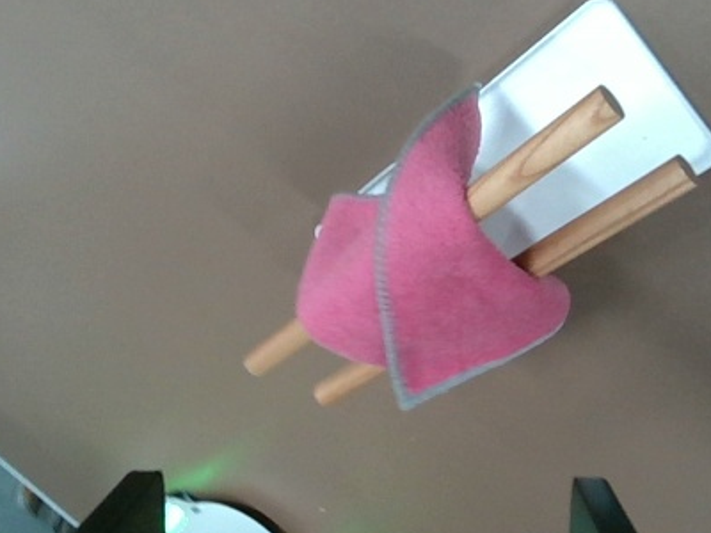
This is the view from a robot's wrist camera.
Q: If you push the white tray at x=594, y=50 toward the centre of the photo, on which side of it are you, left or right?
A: right
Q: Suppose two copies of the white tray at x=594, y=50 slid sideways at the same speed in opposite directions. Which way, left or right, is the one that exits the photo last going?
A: left
